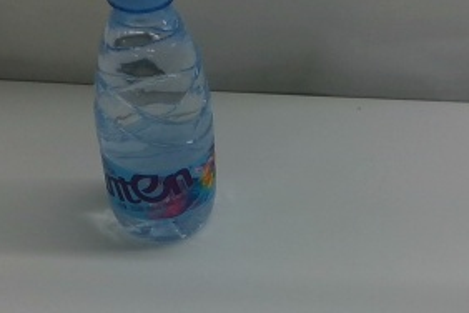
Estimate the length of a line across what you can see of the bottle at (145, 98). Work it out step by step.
Real size ≈ 6.1 cm
Endpoints: (95, 103), (208, 92)
Apparent size = √((208 - 95)² + (103 - 92)²) = 114 px
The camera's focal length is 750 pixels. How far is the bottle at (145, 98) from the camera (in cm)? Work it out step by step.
Depth = focal length · real size / apparent size = 750 · 6.1 / 114 = 40.1 cm
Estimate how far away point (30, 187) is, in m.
0.495
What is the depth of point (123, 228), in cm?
46.6
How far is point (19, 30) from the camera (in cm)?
56.3
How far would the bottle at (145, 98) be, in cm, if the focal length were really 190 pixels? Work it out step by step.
Depth = focal length · real size / apparent size = 190 · 6.1 / 114 = 10.2 cm
